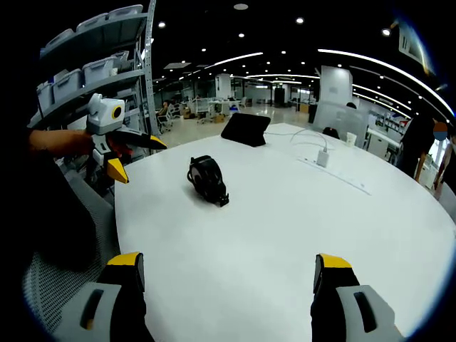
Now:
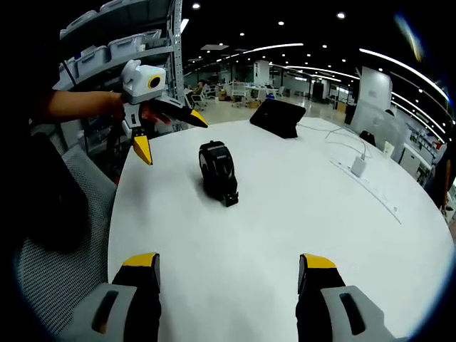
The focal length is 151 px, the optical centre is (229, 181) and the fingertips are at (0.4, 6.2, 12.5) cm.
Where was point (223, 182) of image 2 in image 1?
[215, 187]
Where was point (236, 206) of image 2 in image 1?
[228, 206]
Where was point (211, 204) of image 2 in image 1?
[207, 207]
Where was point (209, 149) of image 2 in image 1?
[200, 162]
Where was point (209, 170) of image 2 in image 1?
[203, 179]
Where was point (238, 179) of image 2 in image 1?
[225, 184]
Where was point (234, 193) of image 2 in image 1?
[224, 195]
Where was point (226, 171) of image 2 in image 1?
[217, 177]
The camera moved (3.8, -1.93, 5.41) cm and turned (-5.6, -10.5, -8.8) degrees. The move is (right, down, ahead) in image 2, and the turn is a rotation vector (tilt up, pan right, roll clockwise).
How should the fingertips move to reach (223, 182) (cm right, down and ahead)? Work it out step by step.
Match in image 1: (215, 187)
Lens distortion: small
Corrected for the turn = (215, 187) rotated by (5.6, 10.5, 8.8) degrees = (243, 172)
Shift in x = 243 - 223 = 20 px
Pixels from centre = 243 - 229 = 14 px
Depth = (focal length * move right - pixels from centre * move ahead) / shift = (151 * 3.8 - 14 * 5.41) / 20 = (573.8 - 75.74) / 20 = 498.06 / 20 = 24.9 cm
Right of the camera = (x - centre x) * depth / focal length = (223 - 229) * 24.9 / 151 = -1.0 cm
Down from the camera = (y - centre y) * depth / focal length = (182 - 181) * 24.9 / 151 = 0.2 cm
From the fingertips = (right, down, depth) - fingertips = (-1.0, 0.2, 24.9) - (0.4, 6.2, 12.5) = (-1.4, -6.0, 12.4) cm
Between the fingers? no
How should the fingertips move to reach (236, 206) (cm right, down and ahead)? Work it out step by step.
Match in image 1: (228, 206)
Lens distortion: small
Corrected for the turn = (228, 206) rotated by (5.6, 10.5, 8.8) degrees = (253, 193)
Shift in x = 253 - 236 = 17 px
Pixels from centre = 253 - 229 = 24 px
Depth = (focal length * move right - pixels from centre * move ahead) / shift = (151 * 3.8 - 24 * 5.41) / 17 = (573.8 - 129.84) / 17 = 443.96 / 17 = 26.1 cm
Right of the camera = (x - centre x) * depth / focal length = (236 - 229) * 26.1 / 151 = 1.2 cm
Down from the camera = (y - centre y) * depth / focal length = (206 - 181) * 26.1 / 151 = 4.3 cm
From the fingertips = (right, down, depth) - fingertips = (1.2, 4.3, 26.1) - (0.4, 6.2, 12.5) = (0.8, -1.9, 13.6) cm
Between the fingers? no
